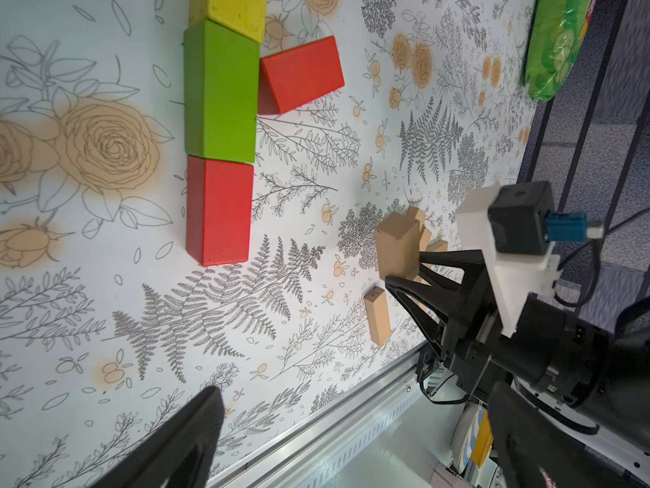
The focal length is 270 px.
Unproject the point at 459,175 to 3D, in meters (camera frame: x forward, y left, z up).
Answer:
(0.412, -0.214, 0.100)

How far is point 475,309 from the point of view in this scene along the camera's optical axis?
190mm

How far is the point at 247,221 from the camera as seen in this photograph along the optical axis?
0.176 meters

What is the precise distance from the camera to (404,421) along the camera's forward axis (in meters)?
0.510

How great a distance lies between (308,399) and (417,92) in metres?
0.341

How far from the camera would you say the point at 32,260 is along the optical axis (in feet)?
0.474

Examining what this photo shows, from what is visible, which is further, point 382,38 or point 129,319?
point 382,38

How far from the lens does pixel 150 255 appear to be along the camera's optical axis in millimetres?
175

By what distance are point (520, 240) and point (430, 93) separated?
0.238m

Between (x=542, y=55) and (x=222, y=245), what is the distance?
0.598m

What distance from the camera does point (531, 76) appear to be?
453mm

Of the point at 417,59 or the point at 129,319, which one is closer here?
the point at 129,319

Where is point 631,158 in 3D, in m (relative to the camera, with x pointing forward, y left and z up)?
(0.517, -0.653, 0.171)

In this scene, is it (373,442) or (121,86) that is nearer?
(121,86)

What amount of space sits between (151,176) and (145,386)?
12.9 centimetres

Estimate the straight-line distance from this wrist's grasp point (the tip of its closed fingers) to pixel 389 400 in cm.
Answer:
40.6

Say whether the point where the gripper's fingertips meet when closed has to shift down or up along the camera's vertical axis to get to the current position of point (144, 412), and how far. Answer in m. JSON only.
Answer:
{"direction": "down", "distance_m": 0.056}

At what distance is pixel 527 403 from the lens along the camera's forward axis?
0.077 m

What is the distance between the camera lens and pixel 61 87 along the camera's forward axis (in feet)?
0.444

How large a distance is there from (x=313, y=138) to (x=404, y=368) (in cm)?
38.6

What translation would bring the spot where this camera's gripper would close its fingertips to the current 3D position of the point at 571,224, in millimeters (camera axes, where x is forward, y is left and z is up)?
(30, -114, 59)

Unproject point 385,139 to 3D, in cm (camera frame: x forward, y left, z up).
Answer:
(28.1, -6.5, 10.2)

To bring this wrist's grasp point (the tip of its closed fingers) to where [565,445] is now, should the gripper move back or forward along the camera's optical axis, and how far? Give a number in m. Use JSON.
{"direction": "back", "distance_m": 0.033}

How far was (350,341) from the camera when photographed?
13.07 inches

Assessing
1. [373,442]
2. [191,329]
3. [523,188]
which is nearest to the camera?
[523,188]

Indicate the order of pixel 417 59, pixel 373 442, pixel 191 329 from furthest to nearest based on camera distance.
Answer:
pixel 373 442 > pixel 417 59 > pixel 191 329

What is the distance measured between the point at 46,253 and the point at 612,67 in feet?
3.052
